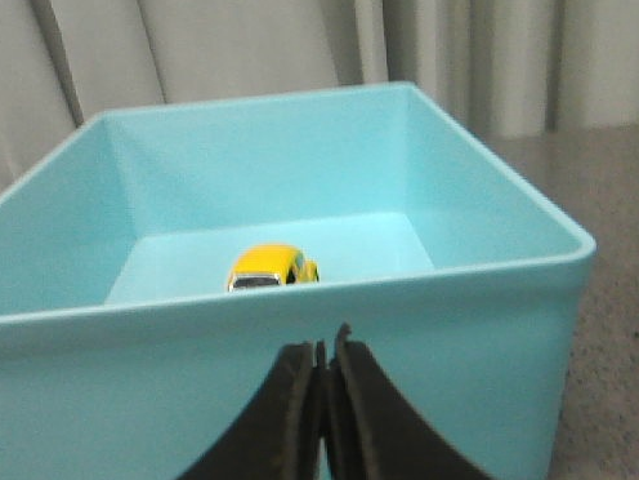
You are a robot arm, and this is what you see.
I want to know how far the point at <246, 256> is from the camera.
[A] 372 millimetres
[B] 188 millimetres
A
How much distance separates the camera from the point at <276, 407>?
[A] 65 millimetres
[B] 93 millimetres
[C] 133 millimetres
B
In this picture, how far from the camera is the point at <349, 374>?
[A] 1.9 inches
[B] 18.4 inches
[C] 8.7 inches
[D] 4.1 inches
D
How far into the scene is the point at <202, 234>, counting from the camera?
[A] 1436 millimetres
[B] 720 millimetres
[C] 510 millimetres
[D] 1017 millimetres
C
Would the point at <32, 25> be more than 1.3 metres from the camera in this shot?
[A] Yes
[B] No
B
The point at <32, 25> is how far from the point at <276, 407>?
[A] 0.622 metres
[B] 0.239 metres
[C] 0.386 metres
A
